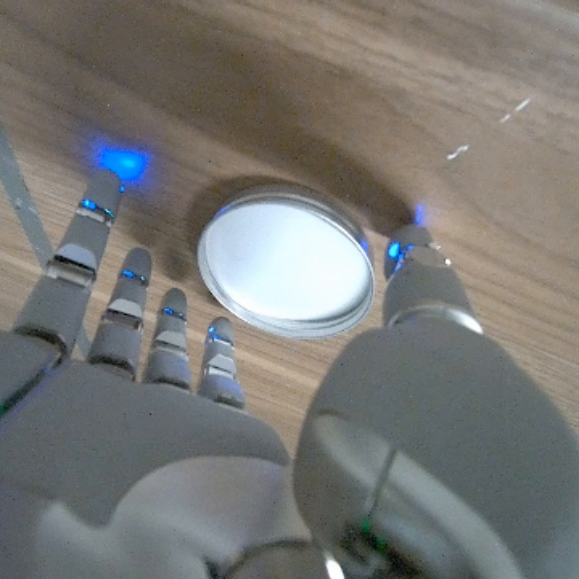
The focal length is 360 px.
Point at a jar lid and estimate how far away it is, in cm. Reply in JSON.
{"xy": [285, 262], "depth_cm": 16.2}
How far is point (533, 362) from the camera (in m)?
0.170
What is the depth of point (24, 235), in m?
0.235
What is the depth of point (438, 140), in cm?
11.2
